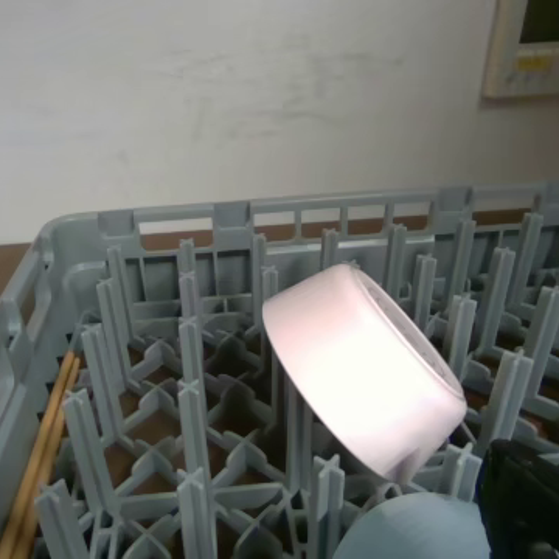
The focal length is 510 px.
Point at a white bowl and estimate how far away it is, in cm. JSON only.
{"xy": [373, 378], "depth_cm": 22.0}
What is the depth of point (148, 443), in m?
0.32
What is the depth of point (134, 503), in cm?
26.8
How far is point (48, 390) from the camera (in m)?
0.35
